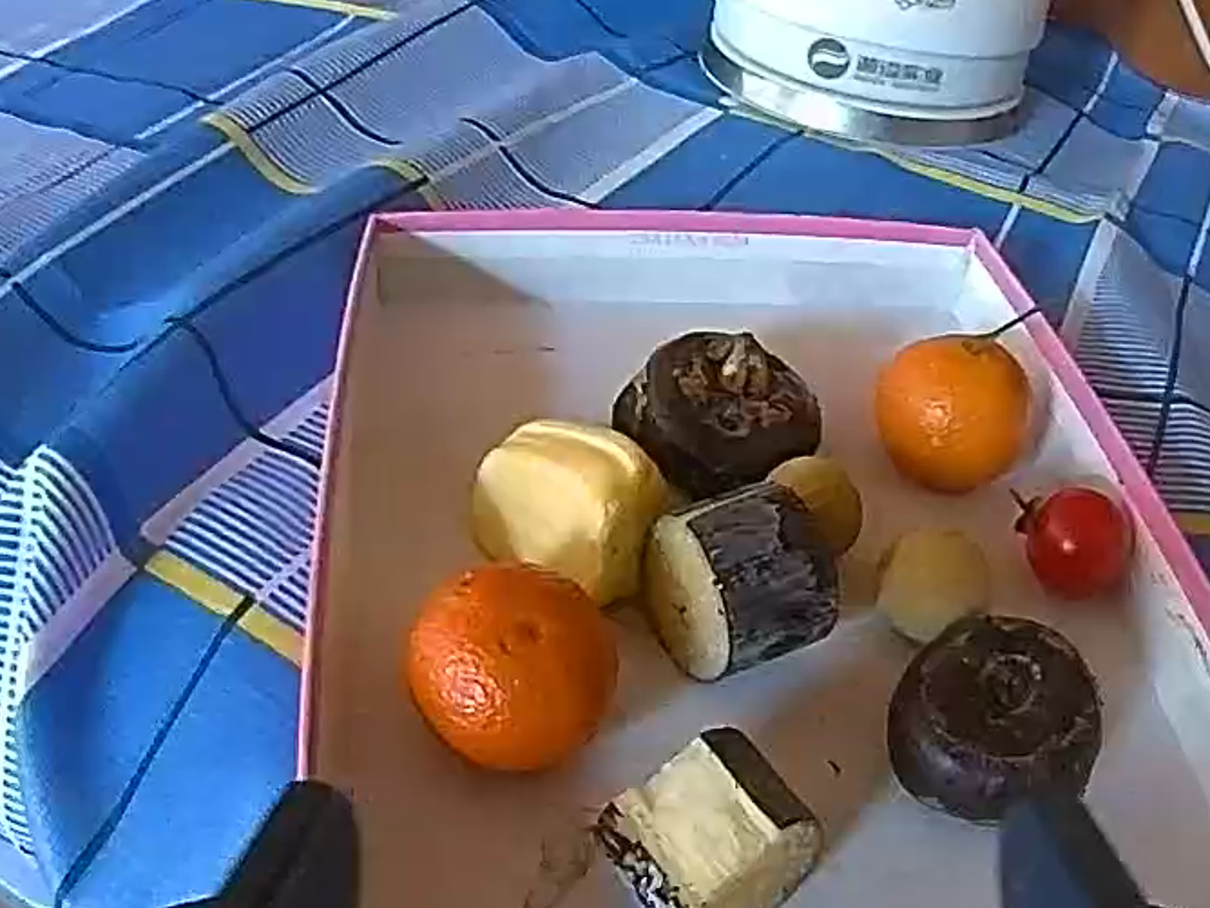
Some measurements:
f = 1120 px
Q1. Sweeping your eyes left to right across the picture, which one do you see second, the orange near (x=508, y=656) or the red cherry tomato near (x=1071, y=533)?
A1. The red cherry tomato

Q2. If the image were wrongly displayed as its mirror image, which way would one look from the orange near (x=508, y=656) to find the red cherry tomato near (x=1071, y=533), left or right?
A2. Left

